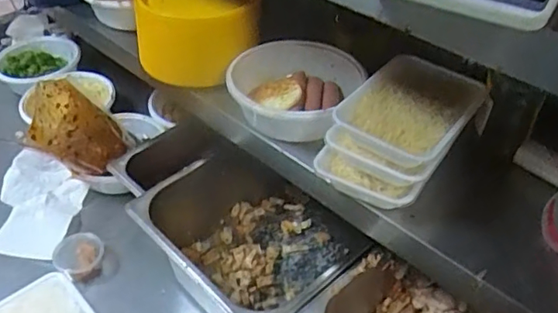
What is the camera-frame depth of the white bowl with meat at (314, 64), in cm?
68.1
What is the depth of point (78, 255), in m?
0.791
